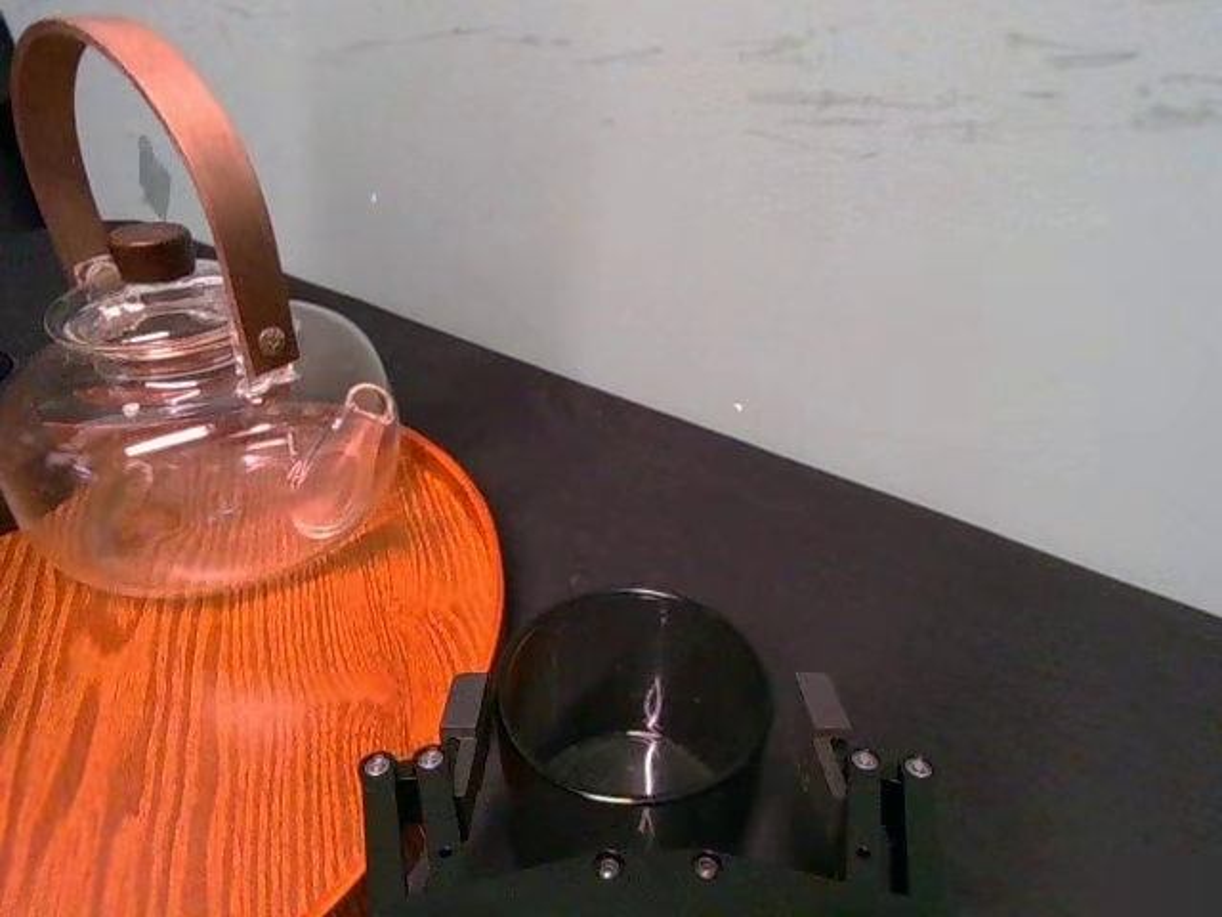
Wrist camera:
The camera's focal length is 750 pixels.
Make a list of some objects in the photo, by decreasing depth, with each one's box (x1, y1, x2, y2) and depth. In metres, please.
glass teapot: [0, 17, 399, 596]; 0.249 m
round wooden tray: [0, 430, 504, 917]; 0.220 m

